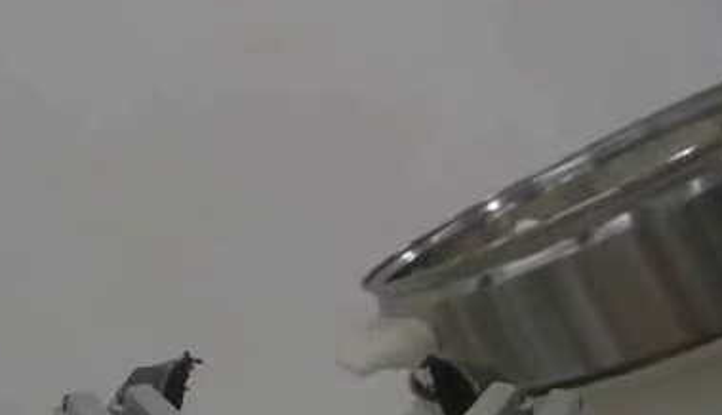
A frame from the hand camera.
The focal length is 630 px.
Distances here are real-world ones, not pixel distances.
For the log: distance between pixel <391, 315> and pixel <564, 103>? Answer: 19.9 inches.
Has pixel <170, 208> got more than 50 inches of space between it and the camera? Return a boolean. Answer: False
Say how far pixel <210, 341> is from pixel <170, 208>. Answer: 5.6 inches.
